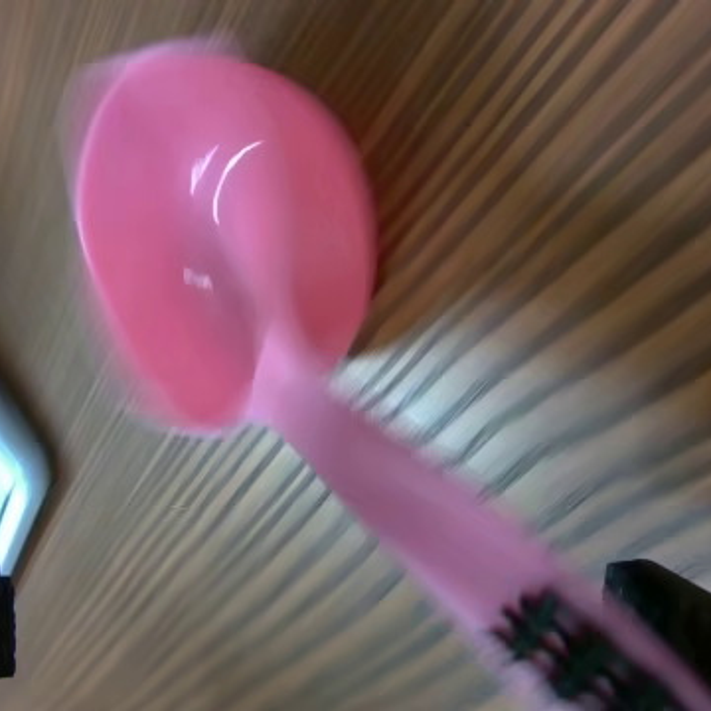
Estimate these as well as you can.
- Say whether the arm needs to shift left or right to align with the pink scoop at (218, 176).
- left
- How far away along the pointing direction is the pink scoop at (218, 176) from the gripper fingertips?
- approx. 0.061 m
